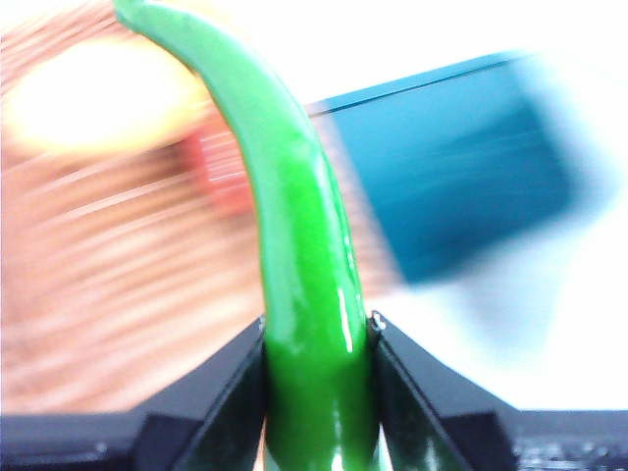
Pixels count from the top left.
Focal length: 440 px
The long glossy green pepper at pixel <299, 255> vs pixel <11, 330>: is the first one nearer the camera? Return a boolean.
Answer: true
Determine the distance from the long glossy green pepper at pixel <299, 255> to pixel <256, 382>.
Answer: 3.1 centimetres
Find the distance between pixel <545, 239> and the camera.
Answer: 36.4 centimetres
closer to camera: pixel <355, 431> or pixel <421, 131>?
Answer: pixel <355, 431>
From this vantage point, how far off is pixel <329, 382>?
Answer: 10.2 centimetres
